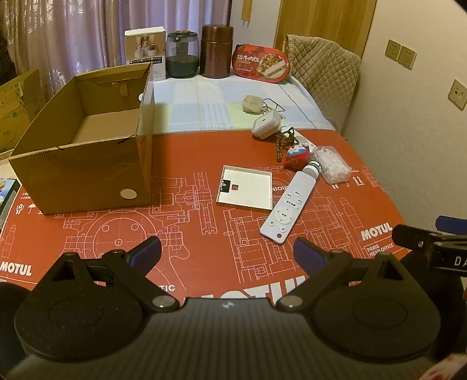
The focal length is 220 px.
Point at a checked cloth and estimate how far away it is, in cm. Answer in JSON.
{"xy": [222, 102], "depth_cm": 57.6}
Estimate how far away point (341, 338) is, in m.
0.040
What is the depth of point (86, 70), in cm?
124.5
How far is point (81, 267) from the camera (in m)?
0.070
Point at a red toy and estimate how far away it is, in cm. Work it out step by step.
Pixel: (298, 156)
Opposite edges: (286, 153), (309, 161)
Span in pixels = sqrt((309 - 286)**2 + (161 - 153)**2) = 24 px
Physical span ~ 4.6 cm
Distance = focal length * physical span / span in pixels = 220 * 4.6 / 24 = 42.2 cm
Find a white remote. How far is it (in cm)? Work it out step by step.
Pixel: (287, 206)
Opposite edges: (281, 196), (302, 209)
Span in pixels = sqrt((302 - 281)**2 + (209 - 196)**2) = 25 px
Physical span ~ 4.0 cm
Distance = focal length * physical span / span in pixels = 220 * 4.0 / 25 = 35.2 cm
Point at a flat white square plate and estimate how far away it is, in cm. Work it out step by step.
Pixel: (245, 188)
Opposite edges: (220, 184), (272, 191)
Span in pixels = sqrt((272 - 220)**2 + (191 - 184)**2) = 52 px
Physical span ~ 9.0 cm
Distance = focal length * physical span / span in pixels = 220 * 9.0 / 52 = 38.1 cm
